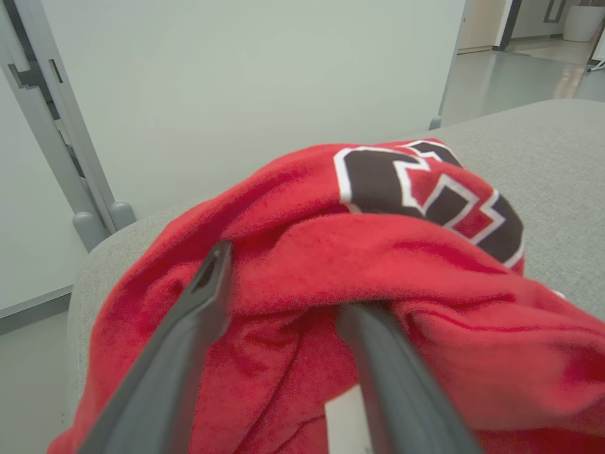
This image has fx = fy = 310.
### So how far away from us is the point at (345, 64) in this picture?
72.2 cm.

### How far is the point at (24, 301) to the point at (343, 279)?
78.4 cm.

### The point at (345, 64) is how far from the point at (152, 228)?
60.2 cm.

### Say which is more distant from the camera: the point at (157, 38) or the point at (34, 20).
The point at (157, 38).

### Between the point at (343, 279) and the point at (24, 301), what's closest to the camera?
The point at (343, 279).

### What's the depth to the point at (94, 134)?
50.8 cm.

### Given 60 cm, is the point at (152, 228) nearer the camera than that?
Yes.

